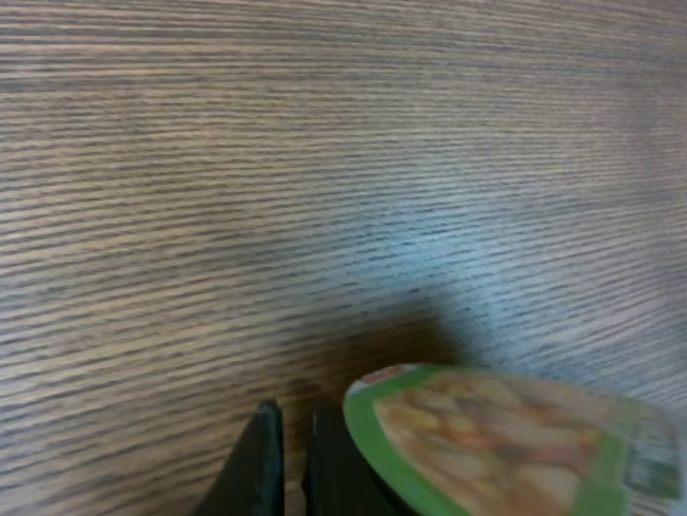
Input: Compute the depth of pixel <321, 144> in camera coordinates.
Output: That's 136 mm.
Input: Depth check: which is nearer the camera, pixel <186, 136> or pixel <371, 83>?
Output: Pixel <186, 136> is nearer.
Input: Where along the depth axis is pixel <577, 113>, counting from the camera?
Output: Somewhere near 193 mm.
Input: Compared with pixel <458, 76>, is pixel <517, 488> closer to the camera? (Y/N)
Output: Y
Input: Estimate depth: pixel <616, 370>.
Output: 188 mm or so.
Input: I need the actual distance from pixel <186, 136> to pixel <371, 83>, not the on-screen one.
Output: It comes to 62 mm.
